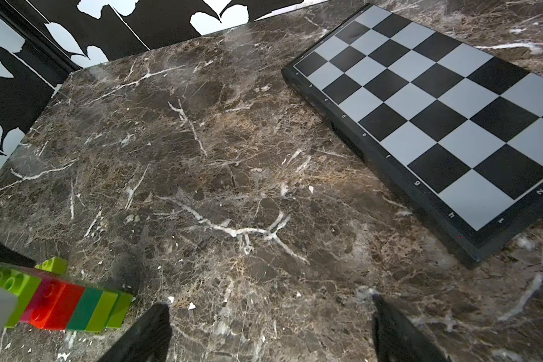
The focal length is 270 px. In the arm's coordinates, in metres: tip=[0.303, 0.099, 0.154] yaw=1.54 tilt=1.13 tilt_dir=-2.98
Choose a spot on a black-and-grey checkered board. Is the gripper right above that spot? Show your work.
Black-and-grey checkered board: pixel (458, 120)
Going straight down, the gripper lands at: (339, 345)
Error right in the image ≈ 0.129 m
Error up in the image ≈ 0.148 m
Image right, in the arm's axes = (cos(yaw), sin(yaw)) = (cos(1.54), sin(1.54)) = (0.031, 1.000)
Image up, in the arm's axes = (-sin(yaw), cos(yaw)) = (-1.000, 0.031)
Move = error right × image right + error up × image up = 0.129 × (0.031, 1.000) + 0.148 × (-1.000, 0.031) = (-0.144, 0.134) m
Goal = tip + move = (0.303, 0.099) + (-0.144, 0.134) = (0.159, 0.233) m
Distance to move = √((-0.144)² + 0.134²) = 0.197 m
Lined up (within 0.02 m)? 0.197 ≥ 0.02, so no
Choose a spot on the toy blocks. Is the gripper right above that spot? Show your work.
Toy blocks: pixel (66, 303)
Going straight down, the gripper lands at: (339, 345)
Error right in the image ≈ -0.218 m
Error up in the image ≈ 0.026 m
Image right, in the arm's axes = (cos(yaw), sin(yaw)) = (cos(1.54), sin(1.54)) = (0.031, 1.000)
Image up, in the arm's axes = (-sin(yaw), cos(yaw)) = (-1.000, 0.031)
Move = error right × image right + error up × image up = -0.218 × (0.031, 1.000) + 0.026 × (-1.000, 0.031) = (-0.033, -0.217) m
Goal = tip + move = (0.303, 0.099) + (-0.033, -0.217) = (0.270, -0.118) m
Distance to move = √((-0.033)² + (-0.217)²) = 0.219 m
Lined up (within 0.02 m)? 0.219 ≥ 0.02, so no
